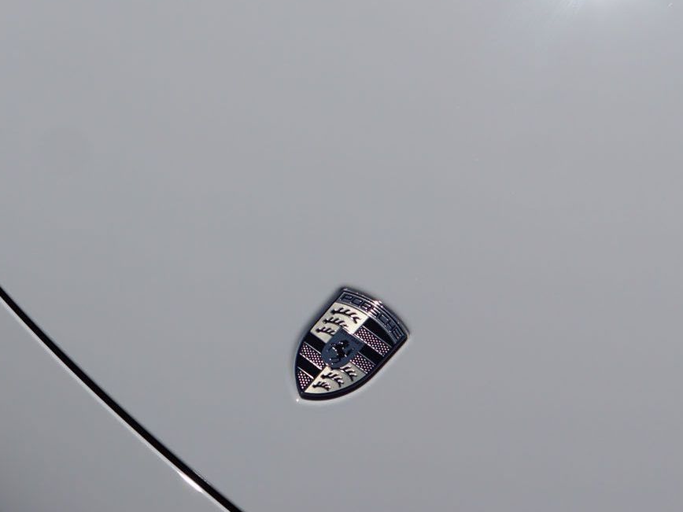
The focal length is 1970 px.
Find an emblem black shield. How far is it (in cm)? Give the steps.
Pixel: (346, 346)
Edges: (299, 394), (385, 304)
Size in pixels = √((385 − 299)² + (394 − 304)²) = 124 px
True size ≈ 6.0 cm
Distance = focal length × true size ÷ size in pixels = 1970 × 6.0 ÷ 124 = 95.3 cm
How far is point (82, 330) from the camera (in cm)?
98.3
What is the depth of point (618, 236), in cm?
93.8
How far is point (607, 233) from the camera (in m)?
0.939
